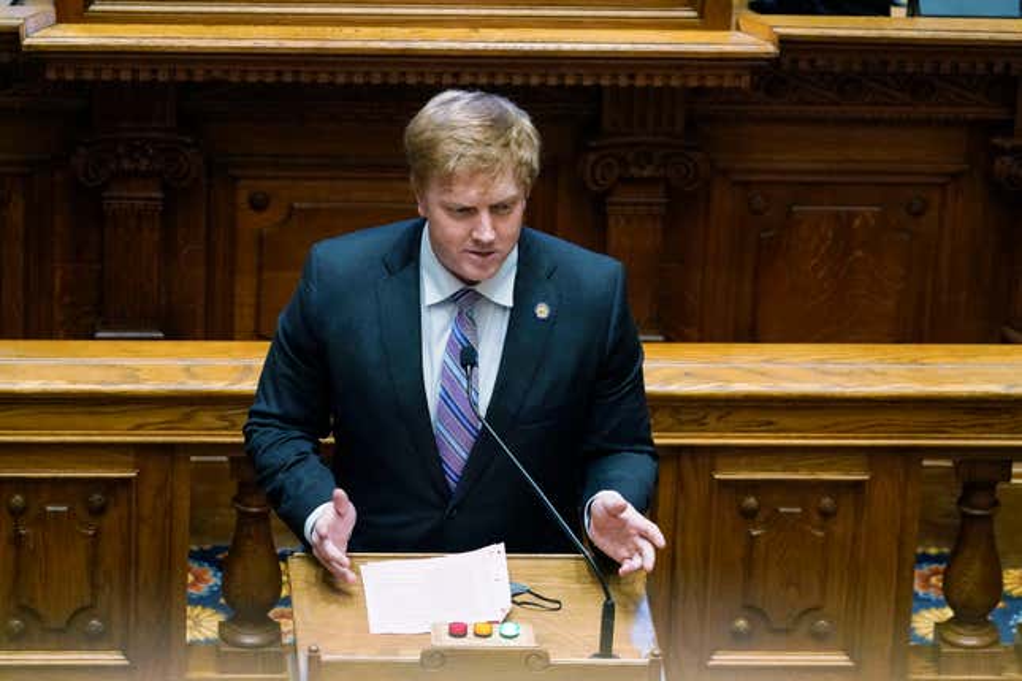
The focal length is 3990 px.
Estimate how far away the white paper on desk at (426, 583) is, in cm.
525.8
